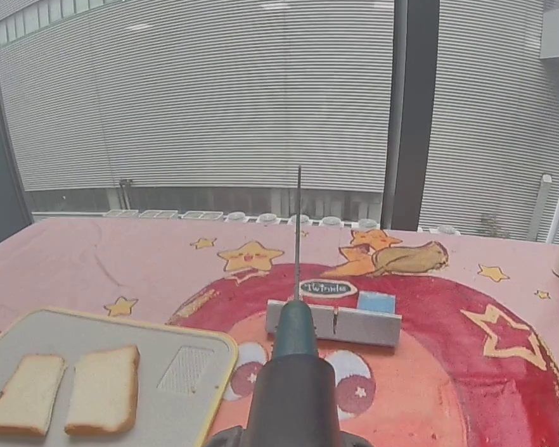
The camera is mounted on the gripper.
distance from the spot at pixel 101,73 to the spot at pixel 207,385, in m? 1.052
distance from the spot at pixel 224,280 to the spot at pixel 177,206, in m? 0.752
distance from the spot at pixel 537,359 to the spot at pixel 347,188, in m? 0.724
